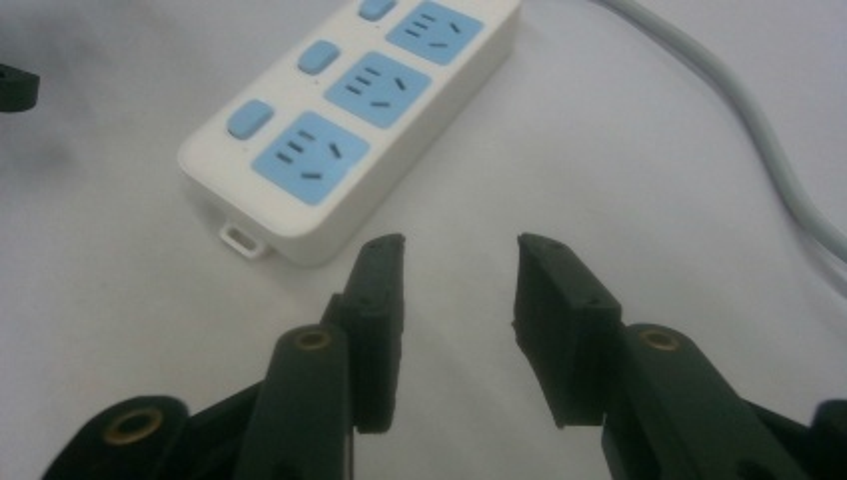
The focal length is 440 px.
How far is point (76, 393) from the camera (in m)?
0.15
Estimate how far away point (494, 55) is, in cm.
20.8
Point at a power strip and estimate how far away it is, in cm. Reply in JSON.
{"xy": [298, 157], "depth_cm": 16.5}
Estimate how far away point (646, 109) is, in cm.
20.9
